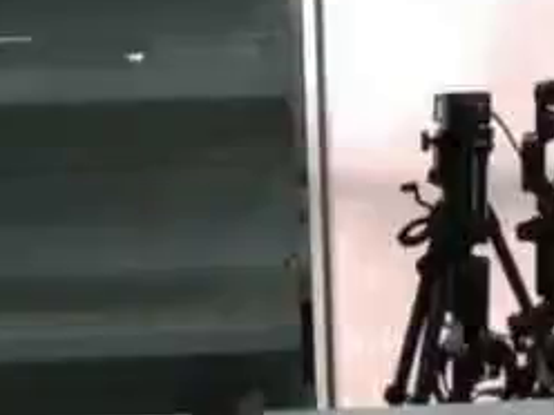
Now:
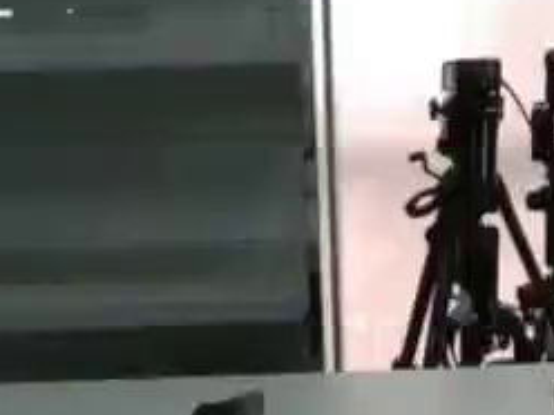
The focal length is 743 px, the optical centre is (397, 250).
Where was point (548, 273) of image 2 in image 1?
[539, 302]
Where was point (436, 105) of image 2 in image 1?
[428, 137]
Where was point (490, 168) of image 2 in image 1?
[480, 199]
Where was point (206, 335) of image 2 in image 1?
[200, 364]
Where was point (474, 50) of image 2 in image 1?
[466, 82]
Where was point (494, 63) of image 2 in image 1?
[485, 97]
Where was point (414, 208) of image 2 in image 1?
[406, 238]
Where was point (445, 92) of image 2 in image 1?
[437, 124]
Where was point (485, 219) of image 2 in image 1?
[477, 249]
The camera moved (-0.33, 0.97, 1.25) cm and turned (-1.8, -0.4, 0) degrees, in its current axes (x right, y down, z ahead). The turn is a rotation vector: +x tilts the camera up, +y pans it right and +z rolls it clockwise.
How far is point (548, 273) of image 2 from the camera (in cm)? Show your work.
Match in image 1: (539, 302)
Lens distortion: small
With the camera's turn undone = (539, 302) rotated by (1.8, 0.4, 0) degrees = (544, 279)
Parallax in y = 279 - 273 = 6 px, too small to triangulate
Estimated depth: about 122.6 cm
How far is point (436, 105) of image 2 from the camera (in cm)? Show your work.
Match in image 1: (428, 137)
Lens distortion: small
With the camera's turn undone = (428, 137) rotated by (1.8, 0.4, 0) degrees = (433, 113)
Parallax in y = 113 - 105 = 8 px, too small to triangulate
Estimated depth: about 120.0 cm
